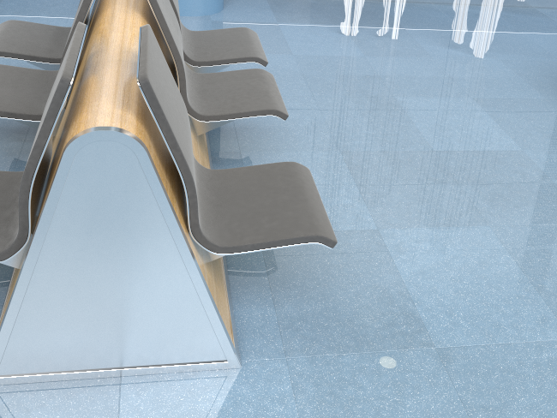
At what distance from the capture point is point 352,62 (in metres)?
4.95

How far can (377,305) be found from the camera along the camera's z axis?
2.66m

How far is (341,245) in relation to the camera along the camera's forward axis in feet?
9.79

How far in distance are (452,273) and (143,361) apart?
1210 millimetres

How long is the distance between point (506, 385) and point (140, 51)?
148 cm

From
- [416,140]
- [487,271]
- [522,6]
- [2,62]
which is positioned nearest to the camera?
[487,271]

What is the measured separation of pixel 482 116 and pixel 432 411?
244 centimetres

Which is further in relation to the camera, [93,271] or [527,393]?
[527,393]

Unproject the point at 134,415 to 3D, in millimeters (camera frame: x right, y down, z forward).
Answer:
(-392, 566, 2170)

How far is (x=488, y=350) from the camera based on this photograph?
2.47 metres

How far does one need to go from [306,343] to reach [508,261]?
97 centimetres

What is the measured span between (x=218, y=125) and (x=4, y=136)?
1080 millimetres

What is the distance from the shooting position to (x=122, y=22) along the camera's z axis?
270 cm

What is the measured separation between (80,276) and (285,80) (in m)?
2.69

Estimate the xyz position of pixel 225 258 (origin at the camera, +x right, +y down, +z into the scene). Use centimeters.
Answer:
(-19, 18, 286)

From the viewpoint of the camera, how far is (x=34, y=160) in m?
2.01

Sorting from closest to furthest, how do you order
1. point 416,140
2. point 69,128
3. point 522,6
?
point 69,128, point 416,140, point 522,6

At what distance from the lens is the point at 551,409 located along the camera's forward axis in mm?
2254

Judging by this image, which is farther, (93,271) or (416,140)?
(416,140)

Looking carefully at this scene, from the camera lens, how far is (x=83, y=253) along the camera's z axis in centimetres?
208

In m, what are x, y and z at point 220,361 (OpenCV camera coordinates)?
(-0.17, 0.46, 2.33)

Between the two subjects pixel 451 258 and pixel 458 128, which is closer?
pixel 451 258

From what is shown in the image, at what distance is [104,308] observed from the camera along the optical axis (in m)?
2.18
